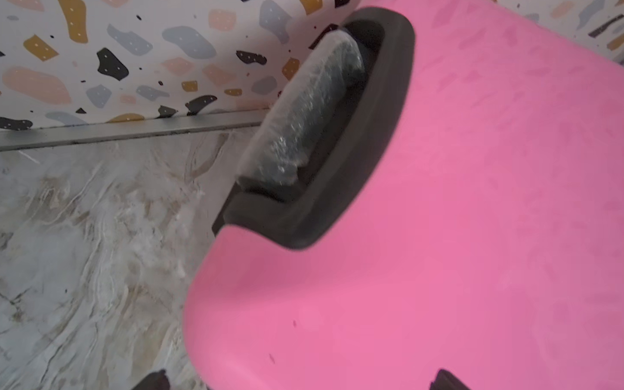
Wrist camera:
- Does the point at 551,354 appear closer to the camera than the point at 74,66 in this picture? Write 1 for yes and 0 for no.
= 1
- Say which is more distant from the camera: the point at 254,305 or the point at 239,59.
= point at 239,59
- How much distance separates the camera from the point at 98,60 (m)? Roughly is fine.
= 0.34
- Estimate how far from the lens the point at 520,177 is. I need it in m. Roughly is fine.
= 0.20
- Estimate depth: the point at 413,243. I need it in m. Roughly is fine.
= 0.17
